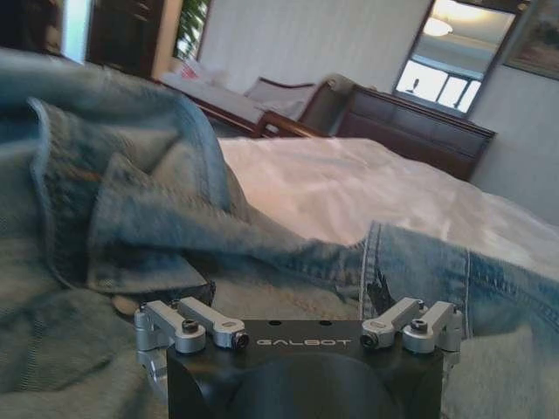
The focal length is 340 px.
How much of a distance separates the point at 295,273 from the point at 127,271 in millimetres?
148

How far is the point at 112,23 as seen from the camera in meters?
4.021

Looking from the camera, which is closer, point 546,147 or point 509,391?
point 509,391

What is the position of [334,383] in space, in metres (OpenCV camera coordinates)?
(0.017, 0.049, 0.097)

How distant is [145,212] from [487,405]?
251 mm

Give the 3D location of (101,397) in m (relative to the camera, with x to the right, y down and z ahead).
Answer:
(-0.083, 0.090, 0.163)

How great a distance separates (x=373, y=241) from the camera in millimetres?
295

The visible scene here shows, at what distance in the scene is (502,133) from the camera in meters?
2.860

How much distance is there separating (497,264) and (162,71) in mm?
5306

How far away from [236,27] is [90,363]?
425.5 cm

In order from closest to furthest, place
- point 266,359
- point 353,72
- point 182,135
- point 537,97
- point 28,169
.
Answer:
point 266,359 → point 28,169 → point 182,135 → point 537,97 → point 353,72

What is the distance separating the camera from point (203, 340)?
0.118 meters

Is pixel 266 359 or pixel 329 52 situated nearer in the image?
pixel 266 359

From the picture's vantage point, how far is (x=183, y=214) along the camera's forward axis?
25.7 cm

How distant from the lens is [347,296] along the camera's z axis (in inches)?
12.41

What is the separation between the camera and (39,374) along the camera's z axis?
0.161 metres

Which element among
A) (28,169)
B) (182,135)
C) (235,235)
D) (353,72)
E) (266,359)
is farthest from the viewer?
(353,72)

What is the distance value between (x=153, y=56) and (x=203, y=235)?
5.018 m

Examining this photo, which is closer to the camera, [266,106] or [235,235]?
[235,235]

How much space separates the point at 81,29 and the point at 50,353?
483.4 centimetres

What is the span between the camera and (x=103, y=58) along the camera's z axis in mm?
4116

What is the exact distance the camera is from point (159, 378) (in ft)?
0.463

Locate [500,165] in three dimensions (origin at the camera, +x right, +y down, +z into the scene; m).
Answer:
(1.932, -0.393, 2.909)
